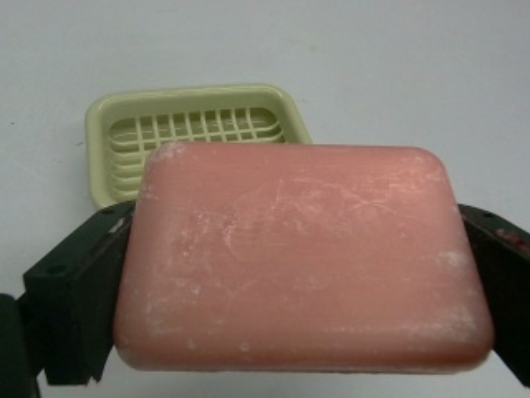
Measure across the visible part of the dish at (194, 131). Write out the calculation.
Actual size ≈ 12.3 cm
Edge pixels: (88, 157), (287, 94)
Apparent size = √((287 − 88)² + (157 − 94)²) = 209 px
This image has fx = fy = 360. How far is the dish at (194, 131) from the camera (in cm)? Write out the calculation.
Depth = focal length × actual size ÷ apparent size = 360 × 12.3 ÷ 209 = 21.2 cm
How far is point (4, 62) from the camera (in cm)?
24.8
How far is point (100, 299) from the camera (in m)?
0.069
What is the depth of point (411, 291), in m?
0.070
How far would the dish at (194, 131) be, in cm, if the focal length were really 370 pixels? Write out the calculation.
Depth = focal length × actual size ÷ apparent size = 370 × 12.3 ÷ 209 = 21.8 cm
